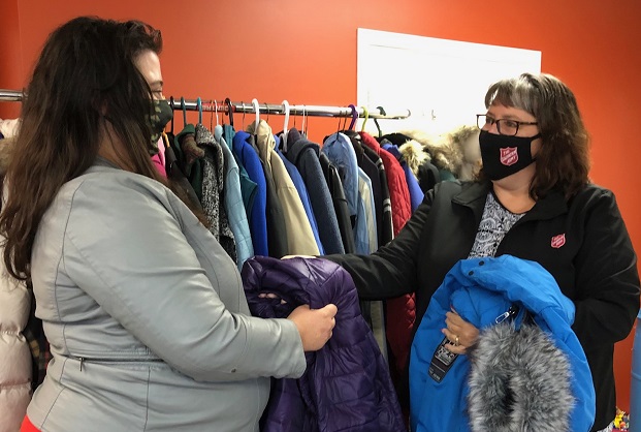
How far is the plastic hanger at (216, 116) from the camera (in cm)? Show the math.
Edge pixels: (213, 100), (216, 126)
Real size ≈ 11.1 cm
Size in pixels = √((216 - 213)² + (126 - 100)²) = 26 px
Focal length ≈ 540 px
Depth = focal length · real size / size in pixels = 540 · 11.1 / 26 = 230.5 cm
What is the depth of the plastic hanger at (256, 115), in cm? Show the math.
Edge pixels: (253, 99), (256, 130)
Real size ≈ 9.7 cm
Size in pixels = √((256 - 253)² + (130 - 99)²) = 31 px
Depth = focal length · real size / size in pixels = 540 · 9.7 / 31 = 169.0 cm
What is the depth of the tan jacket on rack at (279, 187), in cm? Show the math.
Edge pixels: (255, 122), (301, 255)
Real size ≈ 39.7 cm
Size in pixels = √((301 - 255)² + (255 - 122)²) = 141 px
Depth = focal length · real size / size in pixels = 540 · 39.7 / 141 = 152.0 cm
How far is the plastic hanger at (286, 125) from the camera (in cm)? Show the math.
Edge pixels: (286, 100), (286, 151)
Real size ≈ 16.3 cm
Size in pixels = 151 - 100 = 51 px
Depth = focal length · real size / size in pixels = 540 · 16.3 / 51 = 172.6 cm
